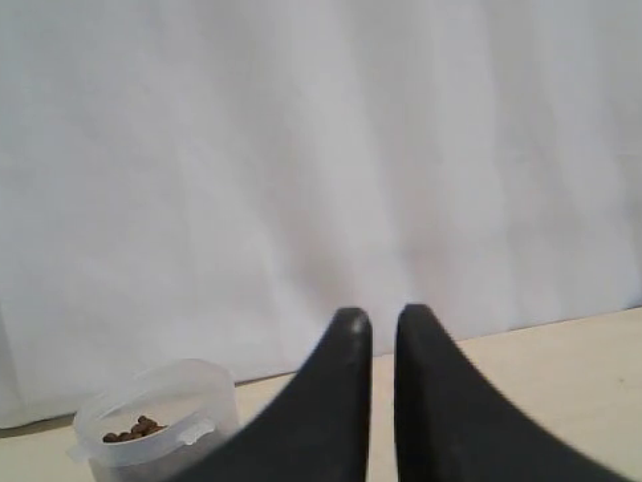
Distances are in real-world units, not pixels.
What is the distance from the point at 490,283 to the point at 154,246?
0.375m

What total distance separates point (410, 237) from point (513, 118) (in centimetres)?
17.0

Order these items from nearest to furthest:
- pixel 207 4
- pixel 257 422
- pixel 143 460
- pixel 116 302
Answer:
pixel 257 422 < pixel 143 460 < pixel 207 4 < pixel 116 302

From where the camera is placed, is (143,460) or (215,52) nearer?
(143,460)

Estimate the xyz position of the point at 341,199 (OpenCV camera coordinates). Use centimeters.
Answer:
(2.2, -4.5, 70.8)

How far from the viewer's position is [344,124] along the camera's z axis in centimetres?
68.2

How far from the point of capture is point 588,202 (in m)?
0.714

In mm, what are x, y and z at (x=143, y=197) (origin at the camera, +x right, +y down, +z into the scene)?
(-185, -47, 700)

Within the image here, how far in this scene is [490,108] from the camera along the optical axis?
0.679m

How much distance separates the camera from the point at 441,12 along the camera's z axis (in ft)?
2.125

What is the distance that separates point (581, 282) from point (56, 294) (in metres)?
0.583

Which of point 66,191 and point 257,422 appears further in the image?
point 66,191

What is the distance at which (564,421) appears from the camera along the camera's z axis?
0.570 metres

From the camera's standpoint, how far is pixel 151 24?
64.7cm

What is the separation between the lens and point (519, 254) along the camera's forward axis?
0.732 meters

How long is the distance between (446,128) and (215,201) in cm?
25.8

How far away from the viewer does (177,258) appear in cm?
72.2
